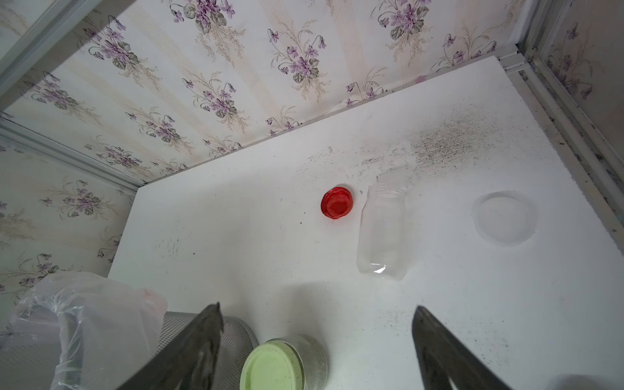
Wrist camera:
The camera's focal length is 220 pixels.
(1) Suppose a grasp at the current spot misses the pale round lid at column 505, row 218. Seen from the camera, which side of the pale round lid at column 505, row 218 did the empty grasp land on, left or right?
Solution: left
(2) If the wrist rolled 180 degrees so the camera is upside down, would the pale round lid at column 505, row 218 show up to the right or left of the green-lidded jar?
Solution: left
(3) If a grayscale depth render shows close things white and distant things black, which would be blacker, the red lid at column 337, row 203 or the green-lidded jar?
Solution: the red lid
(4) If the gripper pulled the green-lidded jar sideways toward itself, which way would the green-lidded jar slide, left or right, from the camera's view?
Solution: right
